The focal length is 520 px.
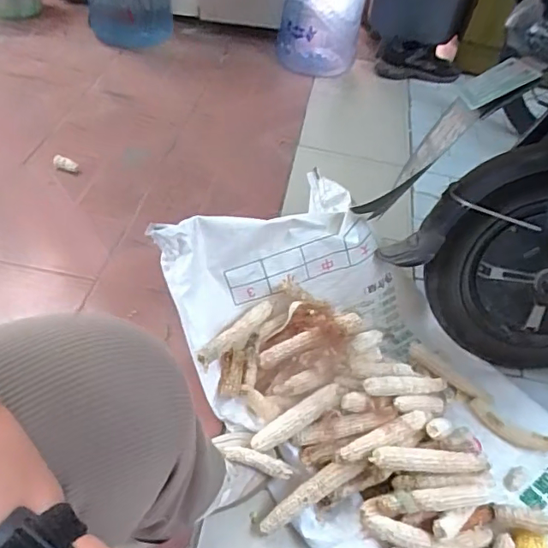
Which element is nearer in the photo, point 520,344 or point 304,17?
point 520,344

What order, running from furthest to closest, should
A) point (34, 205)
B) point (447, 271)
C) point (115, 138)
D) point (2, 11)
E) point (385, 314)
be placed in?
1. point (2, 11)
2. point (115, 138)
3. point (34, 205)
4. point (385, 314)
5. point (447, 271)

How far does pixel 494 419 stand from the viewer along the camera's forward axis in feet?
2.818

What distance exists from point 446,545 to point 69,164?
3.391 feet

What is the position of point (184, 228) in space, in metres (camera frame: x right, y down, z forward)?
(-0.137, -0.070, 0.796)

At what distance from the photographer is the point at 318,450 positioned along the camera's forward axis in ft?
2.391

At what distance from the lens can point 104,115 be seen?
139.8 cm

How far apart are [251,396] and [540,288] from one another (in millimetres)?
497

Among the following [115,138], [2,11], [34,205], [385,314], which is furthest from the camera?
[2,11]

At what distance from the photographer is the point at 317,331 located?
2.536 ft

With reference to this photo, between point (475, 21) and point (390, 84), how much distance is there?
0.993 feet

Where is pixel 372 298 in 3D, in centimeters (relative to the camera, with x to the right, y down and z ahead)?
(17.5, 4.4, 93.1)

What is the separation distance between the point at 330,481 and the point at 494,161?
539mm

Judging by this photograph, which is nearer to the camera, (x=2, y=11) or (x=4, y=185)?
(x=4, y=185)

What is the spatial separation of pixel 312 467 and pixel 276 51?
1.334 metres

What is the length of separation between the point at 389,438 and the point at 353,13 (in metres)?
1.186

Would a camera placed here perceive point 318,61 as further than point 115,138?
Yes

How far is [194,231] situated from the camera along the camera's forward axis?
79.8 cm

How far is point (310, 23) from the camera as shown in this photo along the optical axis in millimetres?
1444

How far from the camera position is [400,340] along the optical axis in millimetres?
959

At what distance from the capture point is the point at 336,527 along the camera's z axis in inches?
27.62

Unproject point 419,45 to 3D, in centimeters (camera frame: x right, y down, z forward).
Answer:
(44.2, -69.5, 158.6)

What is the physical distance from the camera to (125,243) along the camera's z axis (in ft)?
3.451
